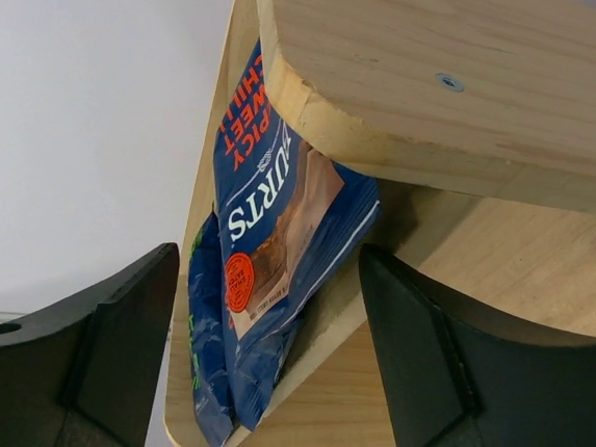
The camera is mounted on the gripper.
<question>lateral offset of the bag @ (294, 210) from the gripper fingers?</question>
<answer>Something like 0.4 in right.</answer>
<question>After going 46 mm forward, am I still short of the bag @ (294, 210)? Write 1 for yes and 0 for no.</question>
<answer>0</answer>
